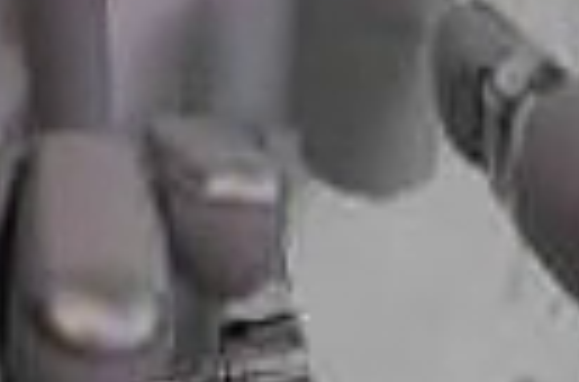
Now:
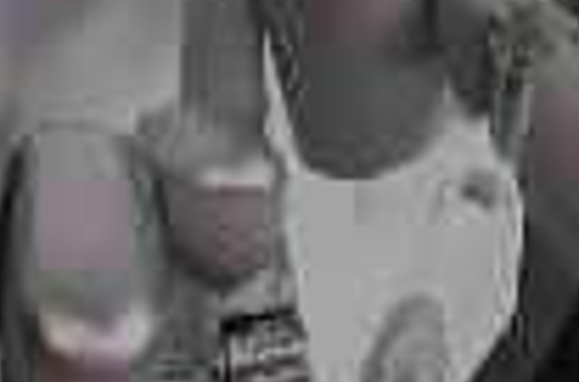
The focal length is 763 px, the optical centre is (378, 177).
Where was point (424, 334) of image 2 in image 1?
out of view
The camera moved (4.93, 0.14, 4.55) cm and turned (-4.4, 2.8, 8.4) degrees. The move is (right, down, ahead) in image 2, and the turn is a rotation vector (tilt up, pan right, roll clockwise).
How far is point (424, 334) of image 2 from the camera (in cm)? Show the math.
Match in image 1: out of view, so can't triangulate
Depth by eye ≈ 32.9 cm
